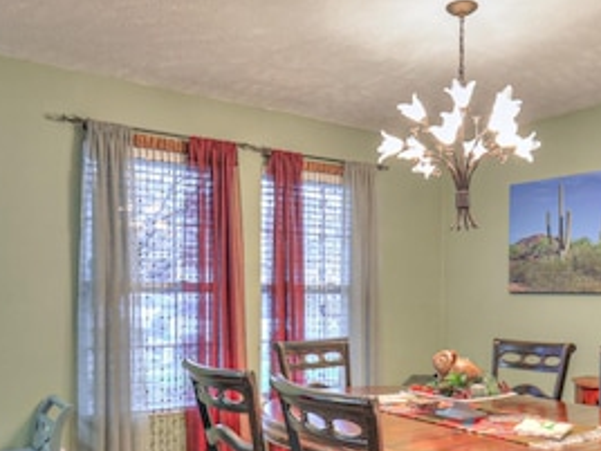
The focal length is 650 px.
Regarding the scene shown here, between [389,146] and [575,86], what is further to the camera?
[575,86]

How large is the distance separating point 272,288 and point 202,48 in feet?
5.21

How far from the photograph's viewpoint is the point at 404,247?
501 cm

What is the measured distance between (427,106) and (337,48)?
985 millimetres

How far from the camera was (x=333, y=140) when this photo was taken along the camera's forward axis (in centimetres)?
475

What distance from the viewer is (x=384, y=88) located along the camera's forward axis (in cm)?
400

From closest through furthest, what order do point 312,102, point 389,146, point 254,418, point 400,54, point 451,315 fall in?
point 254,418
point 389,146
point 400,54
point 312,102
point 451,315

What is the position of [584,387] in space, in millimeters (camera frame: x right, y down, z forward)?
(1628, 927, 3561)

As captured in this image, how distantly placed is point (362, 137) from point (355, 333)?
143 centimetres

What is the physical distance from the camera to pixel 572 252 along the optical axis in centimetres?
425

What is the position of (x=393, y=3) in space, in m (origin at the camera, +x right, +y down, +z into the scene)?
(0.40, -0.91, 2.89)

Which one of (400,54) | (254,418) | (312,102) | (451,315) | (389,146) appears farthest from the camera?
(451,315)

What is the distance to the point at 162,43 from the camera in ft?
11.1

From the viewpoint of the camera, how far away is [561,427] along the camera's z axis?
2136 mm

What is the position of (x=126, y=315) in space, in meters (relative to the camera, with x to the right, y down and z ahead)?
(-0.98, 0.52, 3.68)

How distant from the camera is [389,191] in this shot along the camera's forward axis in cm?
497

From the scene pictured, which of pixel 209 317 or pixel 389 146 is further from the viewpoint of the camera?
pixel 209 317

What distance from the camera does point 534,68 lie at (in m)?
3.62

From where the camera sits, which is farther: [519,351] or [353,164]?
[353,164]

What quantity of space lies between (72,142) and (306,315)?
1818 millimetres

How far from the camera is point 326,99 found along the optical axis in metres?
4.24

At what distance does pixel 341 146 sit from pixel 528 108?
50.4 inches

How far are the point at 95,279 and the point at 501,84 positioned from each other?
256 centimetres
